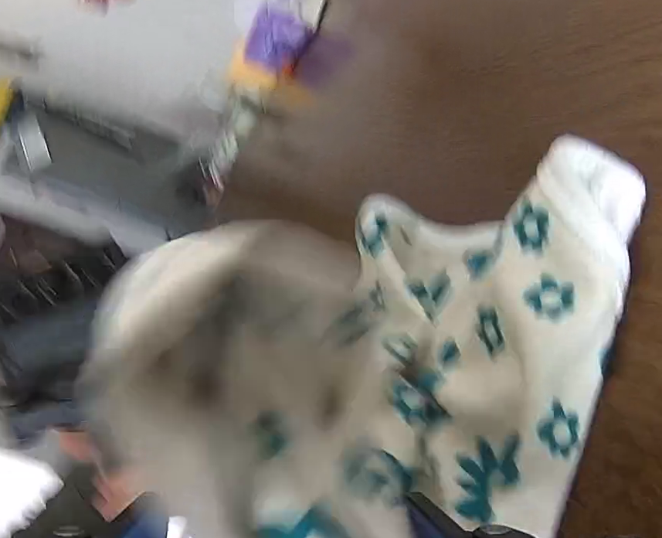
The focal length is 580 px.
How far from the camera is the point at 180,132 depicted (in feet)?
9.79

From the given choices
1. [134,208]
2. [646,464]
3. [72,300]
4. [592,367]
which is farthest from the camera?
[134,208]

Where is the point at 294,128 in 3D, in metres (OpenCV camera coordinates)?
(-0.040, -0.164, 0.658)

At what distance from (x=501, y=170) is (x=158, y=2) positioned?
1.63 meters

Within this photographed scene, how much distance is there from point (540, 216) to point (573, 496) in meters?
0.09

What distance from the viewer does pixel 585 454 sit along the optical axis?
13.8 cm

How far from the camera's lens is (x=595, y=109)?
0.19 m

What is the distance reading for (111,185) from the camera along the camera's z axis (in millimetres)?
3196

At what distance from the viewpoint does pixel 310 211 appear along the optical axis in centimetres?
46.9

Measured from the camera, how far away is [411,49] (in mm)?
403

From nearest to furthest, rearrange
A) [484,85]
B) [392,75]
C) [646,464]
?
[646,464] < [484,85] < [392,75]

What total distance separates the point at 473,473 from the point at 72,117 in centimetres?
342.7

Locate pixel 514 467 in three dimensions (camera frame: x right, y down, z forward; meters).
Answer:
(0.056, 0.057, 0.160)

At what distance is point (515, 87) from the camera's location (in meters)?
0.25

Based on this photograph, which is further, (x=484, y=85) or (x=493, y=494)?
(x=484, y=85)

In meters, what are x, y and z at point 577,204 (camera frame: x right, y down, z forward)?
(0.075, -0.022, 0.166)

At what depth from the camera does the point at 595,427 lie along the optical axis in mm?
139

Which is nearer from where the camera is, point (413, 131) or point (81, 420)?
point (81, 420)

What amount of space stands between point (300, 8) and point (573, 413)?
74.9 centimetres

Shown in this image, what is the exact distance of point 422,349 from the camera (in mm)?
222

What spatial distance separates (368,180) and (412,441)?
210 mm

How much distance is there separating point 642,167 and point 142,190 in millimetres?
3329

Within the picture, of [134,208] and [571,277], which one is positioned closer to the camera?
[571,277]
